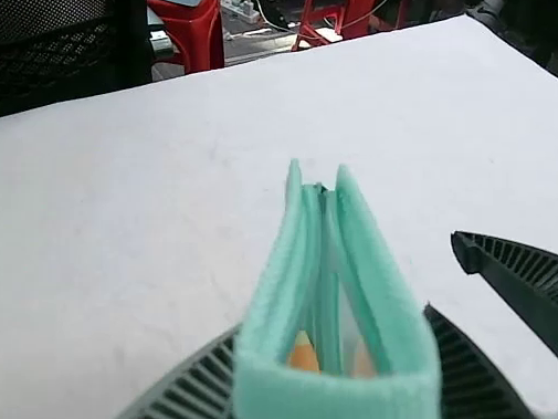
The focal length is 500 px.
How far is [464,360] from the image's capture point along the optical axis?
95mm

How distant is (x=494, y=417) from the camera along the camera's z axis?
0.274ft

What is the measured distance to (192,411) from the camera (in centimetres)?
8.8

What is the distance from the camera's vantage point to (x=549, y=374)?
308mm

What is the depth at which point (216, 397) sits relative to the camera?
0.092m

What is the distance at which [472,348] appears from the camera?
0.322 ft

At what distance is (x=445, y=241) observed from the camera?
35.7 centimetres
